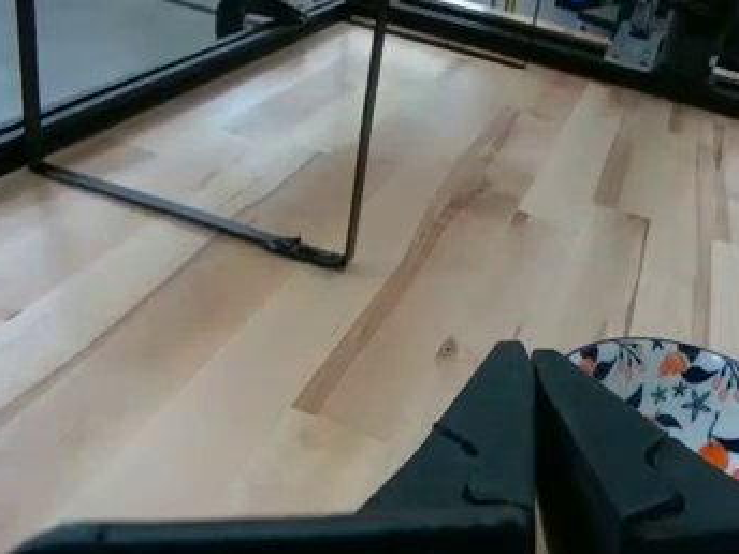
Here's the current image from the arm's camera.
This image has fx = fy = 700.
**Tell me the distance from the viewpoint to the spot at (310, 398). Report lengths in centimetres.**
32 cm

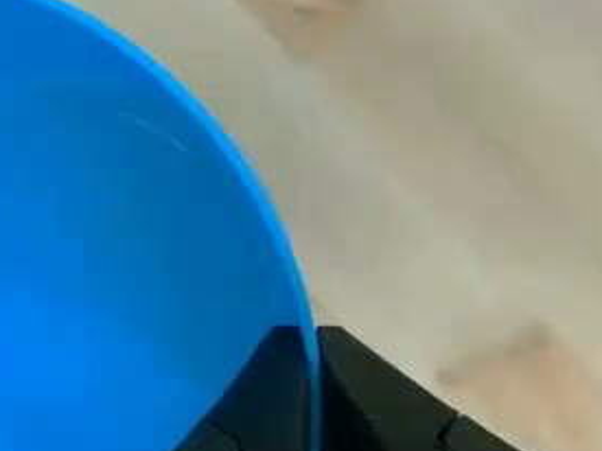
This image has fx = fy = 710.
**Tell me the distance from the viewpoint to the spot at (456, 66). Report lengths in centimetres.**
18 cm

